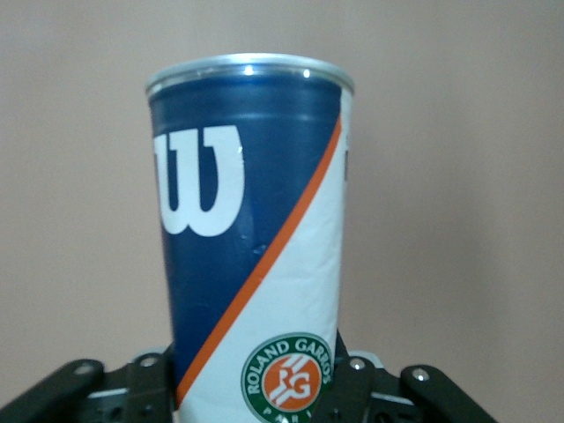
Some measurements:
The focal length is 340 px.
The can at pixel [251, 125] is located 11.4 cm from the end effector's fingertips.
